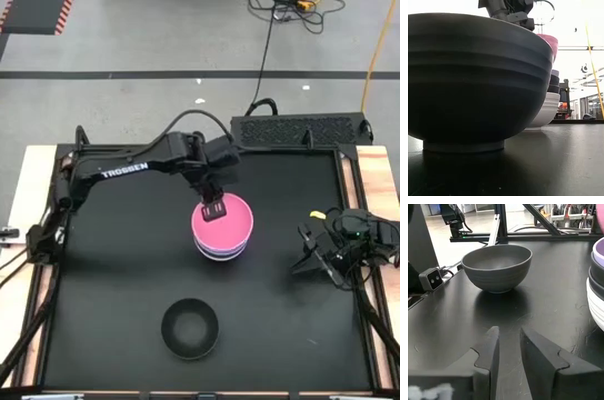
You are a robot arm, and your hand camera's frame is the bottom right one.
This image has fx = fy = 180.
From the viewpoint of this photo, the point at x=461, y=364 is 2 inches away.
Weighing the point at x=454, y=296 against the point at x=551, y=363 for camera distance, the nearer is the point at x=551, y=363.
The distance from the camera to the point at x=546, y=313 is 13 inches.
